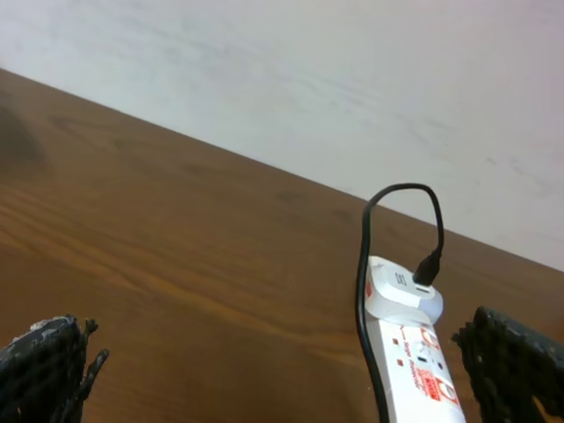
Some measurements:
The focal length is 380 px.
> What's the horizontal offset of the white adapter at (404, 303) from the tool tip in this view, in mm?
Right by 120 millimetres
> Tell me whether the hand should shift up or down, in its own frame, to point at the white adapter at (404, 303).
Down
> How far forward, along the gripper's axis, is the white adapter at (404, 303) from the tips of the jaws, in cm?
~20.0 centimetres
